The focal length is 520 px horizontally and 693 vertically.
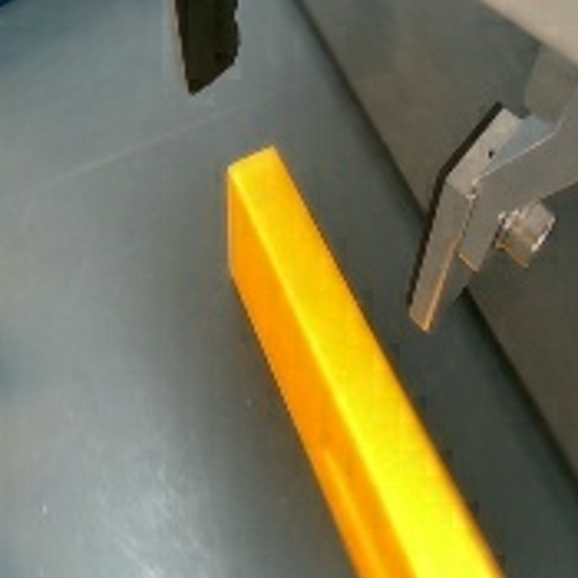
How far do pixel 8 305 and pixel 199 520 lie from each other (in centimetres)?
10.8

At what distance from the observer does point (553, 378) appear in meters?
0.200

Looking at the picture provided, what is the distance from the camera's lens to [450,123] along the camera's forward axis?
0.770 ft

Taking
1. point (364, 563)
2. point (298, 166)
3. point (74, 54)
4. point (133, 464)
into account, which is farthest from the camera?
point (74, 54)

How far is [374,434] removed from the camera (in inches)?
5.85

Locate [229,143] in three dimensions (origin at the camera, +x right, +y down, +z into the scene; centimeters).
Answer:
(-3.1, -5.6, 26.3)

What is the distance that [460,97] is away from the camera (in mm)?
233

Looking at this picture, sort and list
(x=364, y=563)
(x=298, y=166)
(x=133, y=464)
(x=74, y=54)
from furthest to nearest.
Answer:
(x=74, y=54) → (x=298, y=166) → (x=133, y=464) → (x=364, y=563)

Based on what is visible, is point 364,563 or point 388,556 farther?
point 364,563

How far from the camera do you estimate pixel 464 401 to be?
21.2 centimetres

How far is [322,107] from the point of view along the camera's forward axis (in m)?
0.278

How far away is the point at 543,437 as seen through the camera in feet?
0.682

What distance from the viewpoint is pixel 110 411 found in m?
0.201

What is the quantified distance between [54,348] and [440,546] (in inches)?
6.23

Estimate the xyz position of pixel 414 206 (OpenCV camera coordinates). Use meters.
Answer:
(0.062, -0.031, 0.253)

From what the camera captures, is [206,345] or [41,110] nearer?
[206,345]

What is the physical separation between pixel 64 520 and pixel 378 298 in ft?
0.462

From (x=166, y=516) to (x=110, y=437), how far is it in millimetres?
32

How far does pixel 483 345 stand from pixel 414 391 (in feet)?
0.121

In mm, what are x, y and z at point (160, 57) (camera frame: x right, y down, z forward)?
(-73, -98, 287)

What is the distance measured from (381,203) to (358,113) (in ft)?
0.154

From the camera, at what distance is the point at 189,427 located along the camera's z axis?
20.1 centimetres

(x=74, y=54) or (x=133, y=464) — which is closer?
(x=133, y=464)
